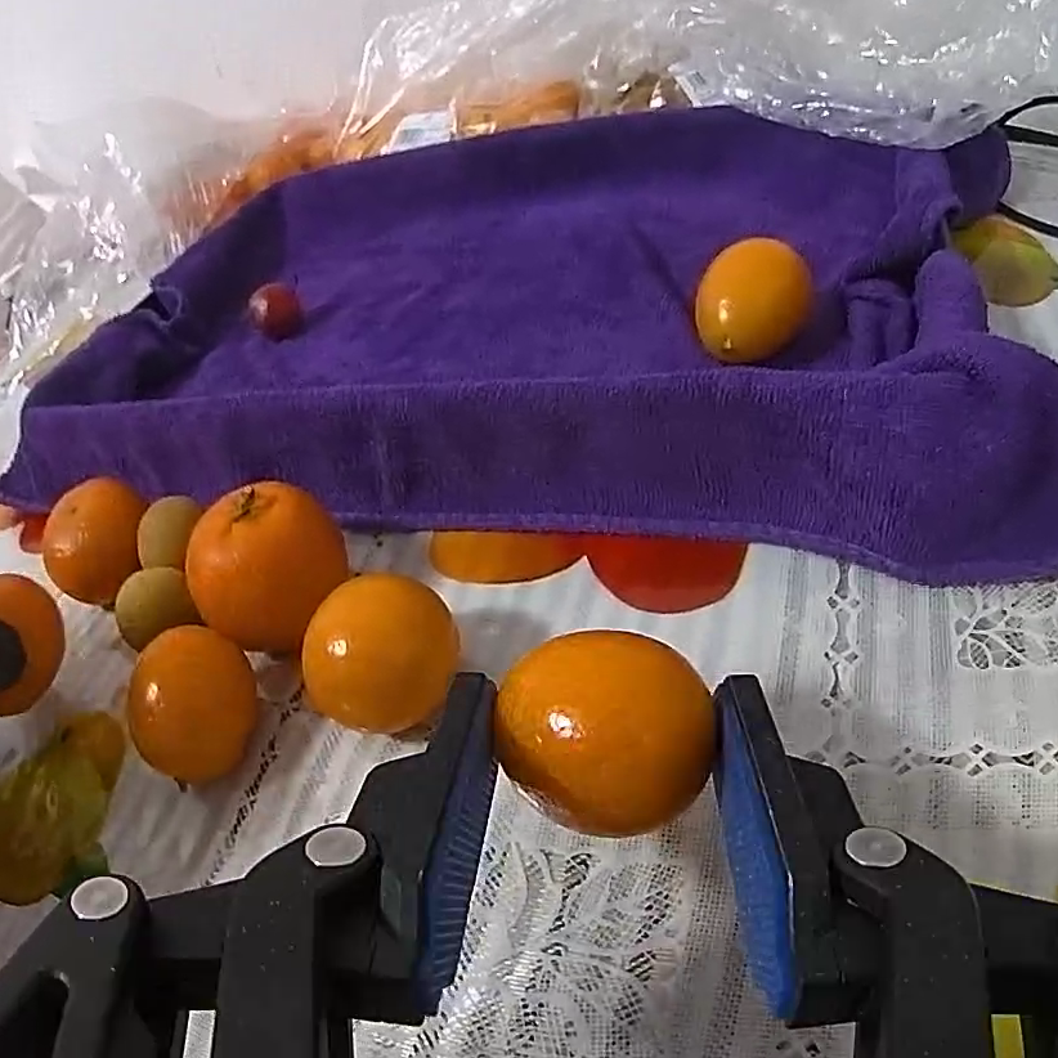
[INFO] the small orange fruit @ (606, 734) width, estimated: 3.3 cm.
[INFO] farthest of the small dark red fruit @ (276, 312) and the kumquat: The small dark red fruit.
